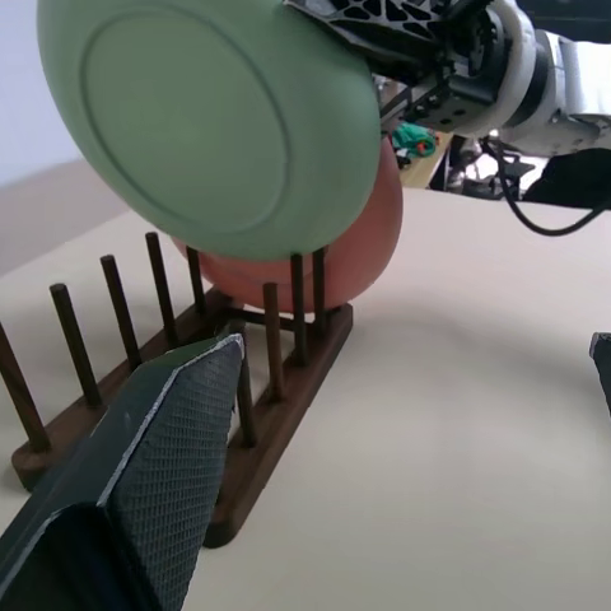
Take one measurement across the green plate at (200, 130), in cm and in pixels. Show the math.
True size: about 15.8 cm
Opposite edges: (69, 130), (378, 130)
Apparent size = 378 - 69 = 309 px
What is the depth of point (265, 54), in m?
0.20
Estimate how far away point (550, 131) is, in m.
0.28
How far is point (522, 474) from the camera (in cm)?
27.7
